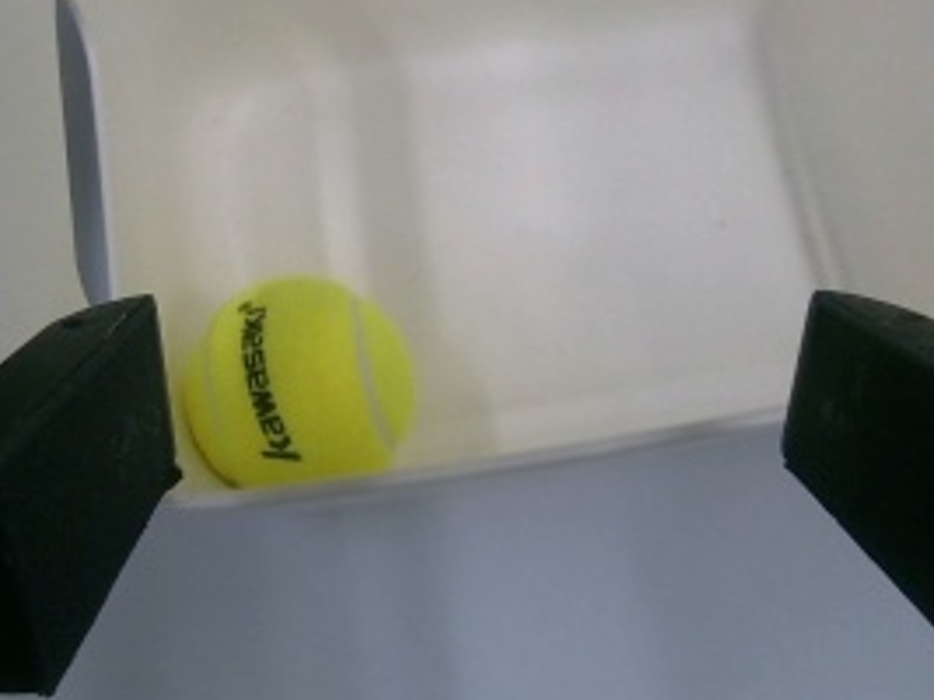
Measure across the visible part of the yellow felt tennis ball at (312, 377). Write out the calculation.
Actual span ≈ 5.9 cm
Endpoints: (185, 395), (410, 364)
Span in pixels = √((410 - 185)² + (395 - 364)²) = 227 px
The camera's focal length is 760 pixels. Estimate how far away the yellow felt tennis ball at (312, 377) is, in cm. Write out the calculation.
Depth = focal length · actual span / span in pixels = 760 · 5.9 / 227 = 19.8 cm
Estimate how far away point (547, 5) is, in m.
0.29
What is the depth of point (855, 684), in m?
0.24
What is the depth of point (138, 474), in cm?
9.1
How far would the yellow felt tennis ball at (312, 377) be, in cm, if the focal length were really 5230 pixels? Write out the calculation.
Depth = focal length · actual span / span in pixels = 5230 · 5.9 / 227 = 135.9 cm
